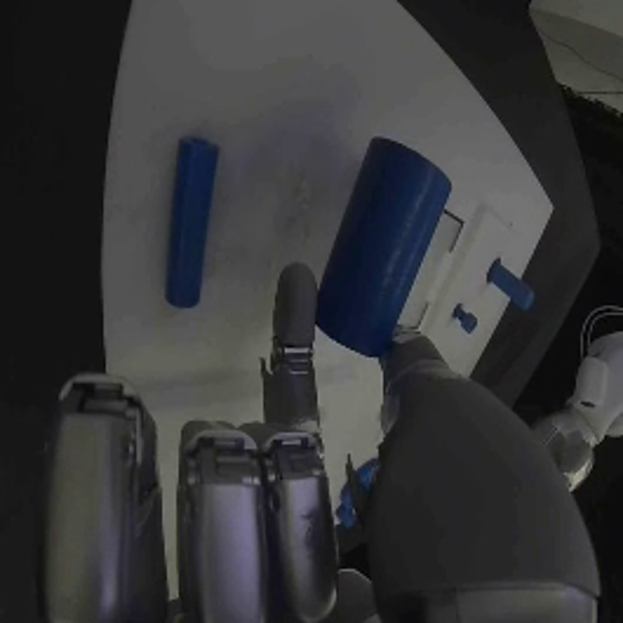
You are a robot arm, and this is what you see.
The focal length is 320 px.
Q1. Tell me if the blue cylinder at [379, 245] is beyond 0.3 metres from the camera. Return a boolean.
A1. false

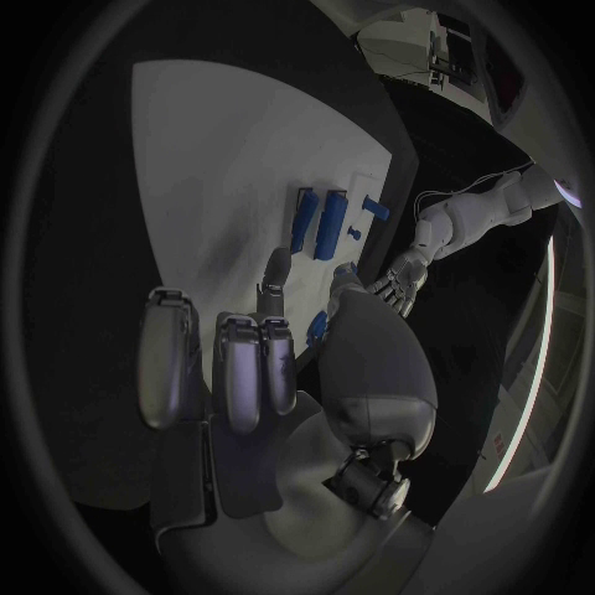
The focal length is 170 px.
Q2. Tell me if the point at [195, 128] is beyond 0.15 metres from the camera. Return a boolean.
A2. false

